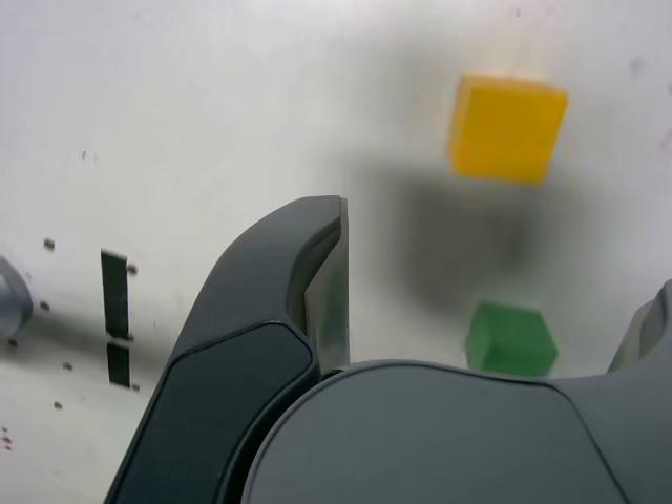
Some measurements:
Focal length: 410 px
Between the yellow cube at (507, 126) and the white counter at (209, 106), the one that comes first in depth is the yellow cube.
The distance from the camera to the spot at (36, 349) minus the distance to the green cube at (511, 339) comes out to one hundred fifteen millimetres.
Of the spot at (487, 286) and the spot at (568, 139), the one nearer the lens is the spot at (568, 139).
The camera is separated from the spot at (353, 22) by two hundred millimetres.
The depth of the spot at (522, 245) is two hundred forty-seven millimetres.
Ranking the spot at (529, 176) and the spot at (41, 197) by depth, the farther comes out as the spot at (41, 197).
